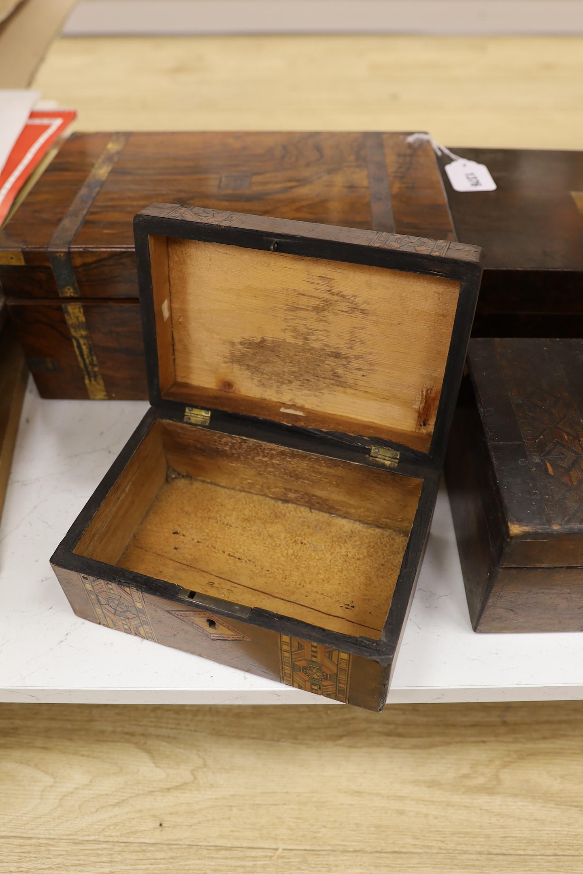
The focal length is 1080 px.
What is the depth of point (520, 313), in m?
0.891
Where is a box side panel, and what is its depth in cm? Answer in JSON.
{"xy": [226, 641], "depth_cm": 72.8}
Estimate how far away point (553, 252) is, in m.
0.875
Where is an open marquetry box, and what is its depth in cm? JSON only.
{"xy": [279, 445], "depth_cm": 82.4}
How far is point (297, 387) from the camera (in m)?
0.821
